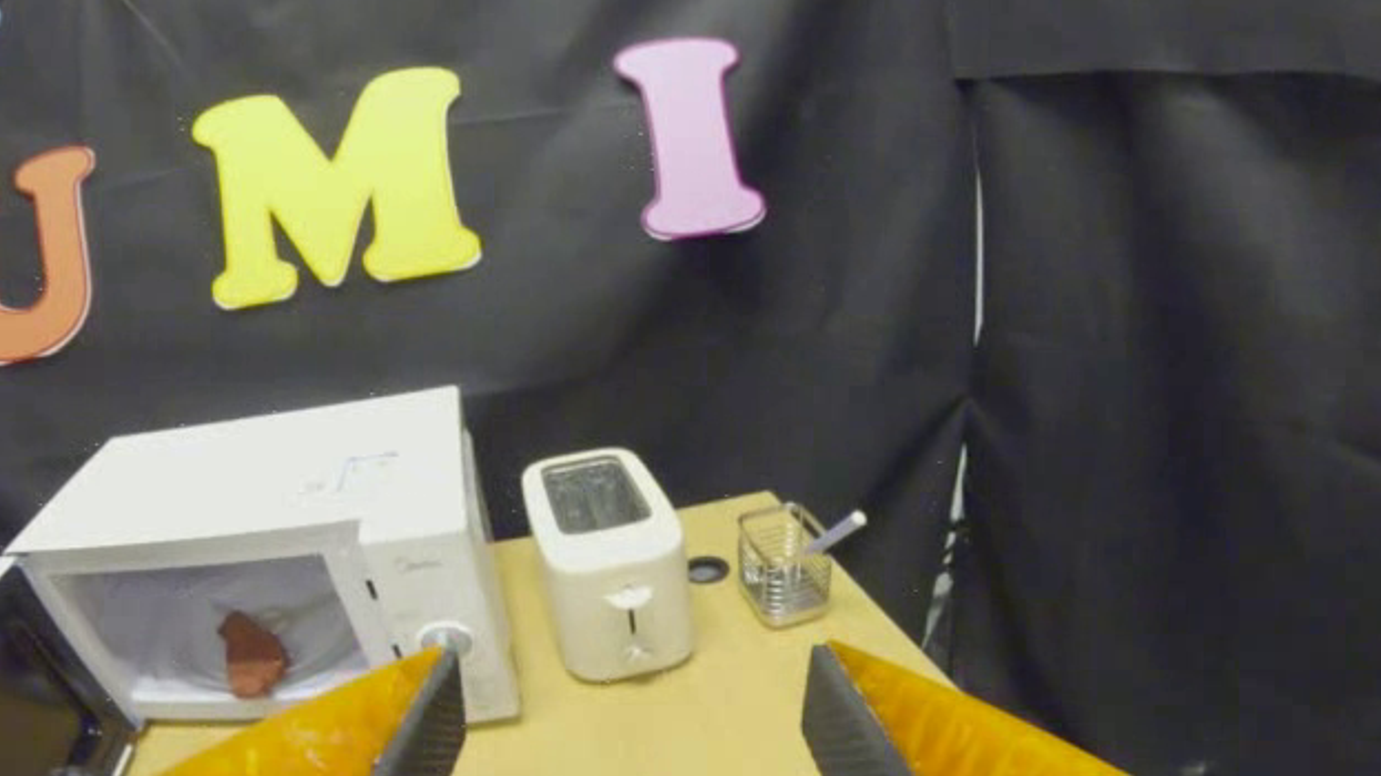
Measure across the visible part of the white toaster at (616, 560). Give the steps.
Actual span ≈ 12.1 cm
Edges: (546, 577), (684, 545)
Span in pixels = √((684 − 546)² + (577 − 545)²) = 142 px
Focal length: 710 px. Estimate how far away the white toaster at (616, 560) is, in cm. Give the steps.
Distance = focal length × actual span / span in pixels = 710 × 12.1 / 142 = 60.5 cm
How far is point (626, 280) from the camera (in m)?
0.925
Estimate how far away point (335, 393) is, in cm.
90.6
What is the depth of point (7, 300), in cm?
72.5
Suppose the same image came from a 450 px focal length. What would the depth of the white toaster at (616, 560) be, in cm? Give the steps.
Distance = focal length × actual span / span in pixels = 450 × 12.1 / 142 = 38.3 cm
